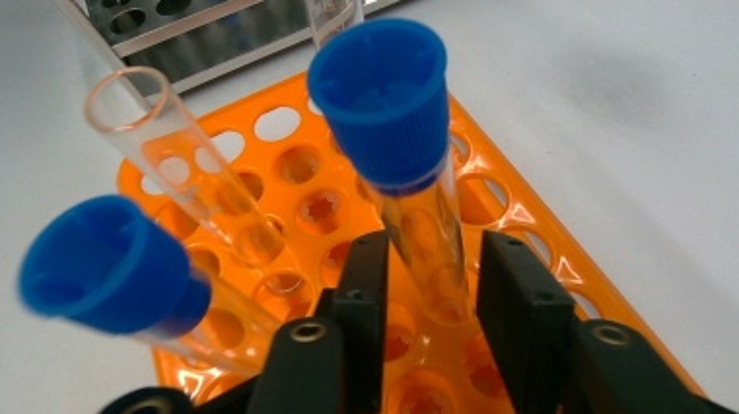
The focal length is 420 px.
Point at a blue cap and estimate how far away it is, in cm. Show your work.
Location: (107, 276)
Edge pixels: (102, 329), (137, 207)
Apparent span = √((137 − 102)² + (329 − 207)²) = 127 px
Actual span ≈ 1.5 cm
Distance = focal length × actual span ÷ apparent span = 420 × 1.5 ÷ 127 = 5.0 cm
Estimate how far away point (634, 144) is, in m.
0.197
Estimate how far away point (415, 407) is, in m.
0.110
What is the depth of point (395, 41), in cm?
4.3
